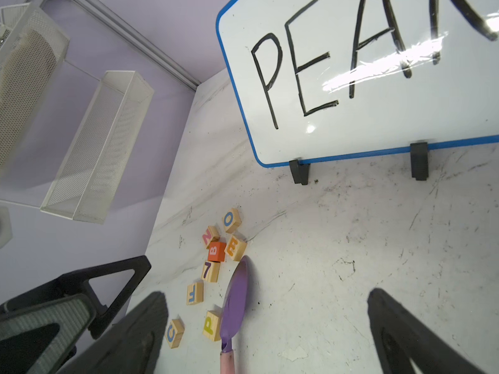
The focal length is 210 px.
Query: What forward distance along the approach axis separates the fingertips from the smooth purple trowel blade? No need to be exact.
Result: 128 millimeters from the fingertips.
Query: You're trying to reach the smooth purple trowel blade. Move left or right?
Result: That's left.
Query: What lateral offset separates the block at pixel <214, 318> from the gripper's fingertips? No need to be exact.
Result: 77 millimeters to the left or so.
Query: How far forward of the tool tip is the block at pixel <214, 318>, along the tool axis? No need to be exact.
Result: Roughly 137 millimeters ahead of the tips.
